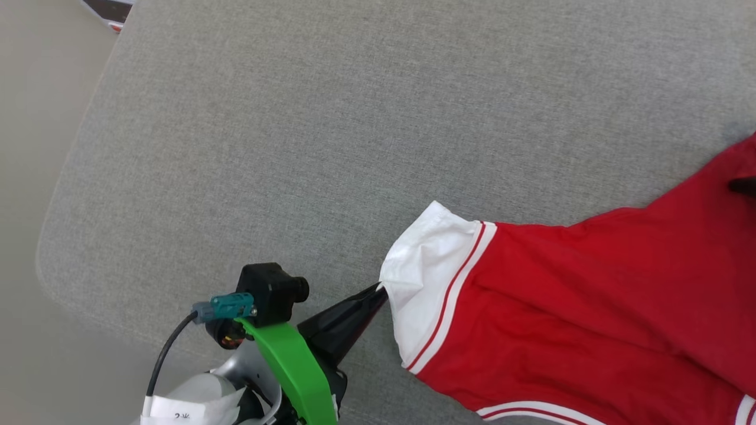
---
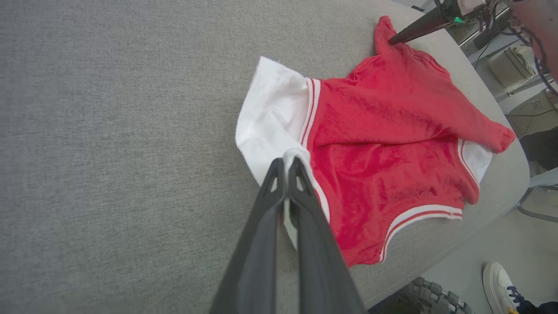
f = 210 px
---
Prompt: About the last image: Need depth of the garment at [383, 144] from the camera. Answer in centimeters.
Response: 23.4 centimeters.

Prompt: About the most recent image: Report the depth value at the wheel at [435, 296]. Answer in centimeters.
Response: 42.0 centimeters.

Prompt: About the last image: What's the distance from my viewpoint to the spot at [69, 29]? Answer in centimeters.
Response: 16.1 centimeters.

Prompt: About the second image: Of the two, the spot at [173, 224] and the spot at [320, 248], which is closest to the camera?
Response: The spot at [320, 248].

